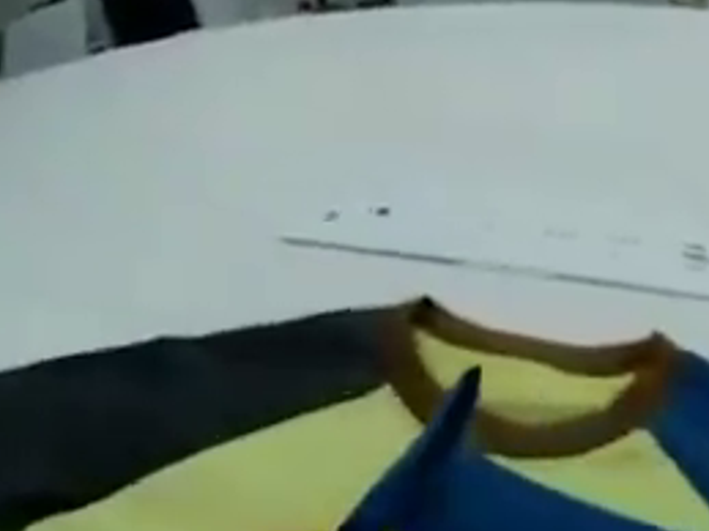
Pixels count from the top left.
the spot at pixel (275, 23) distance from the spot at pixel (439, 228) (centimetres): 76.3
range to the spot at pixel (332, 507) (centimetres): 21.0
viewer distance to the spot at pixel (559, 474) (centimetres): 20.0
far object the spot at pixel (280, 524) vs the spot at pixel (275, 23): spot at pixel (275, 23)
